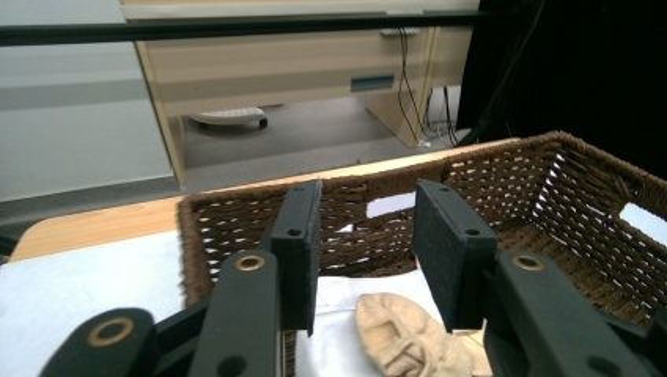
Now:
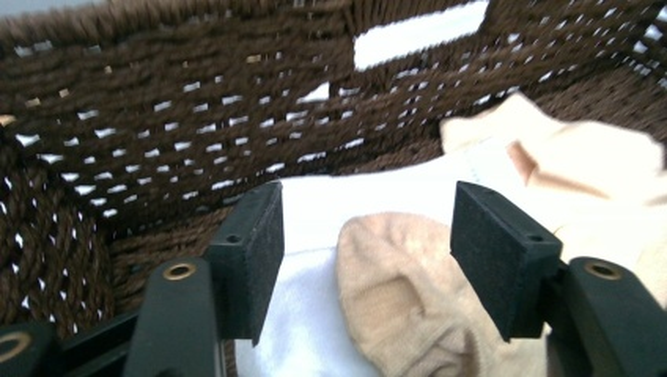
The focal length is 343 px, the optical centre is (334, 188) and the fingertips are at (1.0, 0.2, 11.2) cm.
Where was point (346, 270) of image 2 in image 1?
[361, 317]
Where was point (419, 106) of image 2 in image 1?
[402, 239]
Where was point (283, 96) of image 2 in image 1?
[329, 229]
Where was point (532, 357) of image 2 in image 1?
[462, 371]
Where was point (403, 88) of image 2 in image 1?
[392, 229]
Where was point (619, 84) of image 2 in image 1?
[525, 234]
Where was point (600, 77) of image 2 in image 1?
[514, 229]
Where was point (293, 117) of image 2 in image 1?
[332, 240]
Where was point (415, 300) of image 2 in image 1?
[396, 333]
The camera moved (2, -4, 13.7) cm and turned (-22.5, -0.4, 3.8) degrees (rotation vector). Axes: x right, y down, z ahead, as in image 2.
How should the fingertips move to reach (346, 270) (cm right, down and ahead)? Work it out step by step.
Match in image 1: (361, 317)
Lens distortion: small
Corrected for the turn = (361, 317) rotated by (22.5, 0.4, -3.8) degrees = (365, 175)
Disparity in y = 175 - 270 = -95 px
Pixels from centre = 175 - 188 = -13 px
Depth = (focal length * move down - pixels from centre * move ahead) / disparity = (343 * (-4) - (-13) * 13.7) / (-95) = (-1372 - (-178.1)) / (-95) = -1193.9 / (-95) = 12.6 cm
Right of the camera = (x - centre x) * depth / focal length = (346 - 334) * 12.6 / 343 = 0.4 cm
Down from the camera = (y - centre y) * depth / focal length = (270 - 188) * 12.6 / 343 = 3.0 cm
From the fingertips = (right, down, depth) - fingertips = (0.4, 3.0, 12.6) - (1.0, 0.2, 11.2) = (-0.6, 2.8, 1.4) cm
Is that point where the fingertips would close? no
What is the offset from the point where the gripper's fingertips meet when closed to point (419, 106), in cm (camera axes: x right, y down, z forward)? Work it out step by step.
Match in image 1: (402, 239)
Lens distortion: small, but the parallax is too slight for a reliable depth
Estimated depth: about 20.2 cm
Right of the camera = (x - centre x) * depth / focal length = (419 - 334) * 20.2 / 343 = 5.0 cm
Down from the camera = (y - centre y) * depth / focal length = (106 - 188) * 20.2 / 343 = -4.8 cm
From the fingertips = (right, down, depth) - fingertips = (5.0, -4.8, 20.2) - (1.0, 0.2, 11.2) = (4.0, -5.0, 9.0) cm
Is that point where the fingertips would close? no
